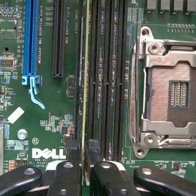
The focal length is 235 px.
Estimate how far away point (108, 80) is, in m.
0.179
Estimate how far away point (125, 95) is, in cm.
18.1
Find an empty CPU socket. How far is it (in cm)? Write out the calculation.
Pixel: (179, 92)
Endpoints: (177, 148), (179, 40)
Size in pixels = √((179 - 177)² + (148 - 40)²) = 108 px
Physical size ≈ 8.3 cm
Distance = focal length × physical size / size in pixels = 235 × 8.3 / 108 = 18.1 cm
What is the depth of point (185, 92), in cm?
18.3
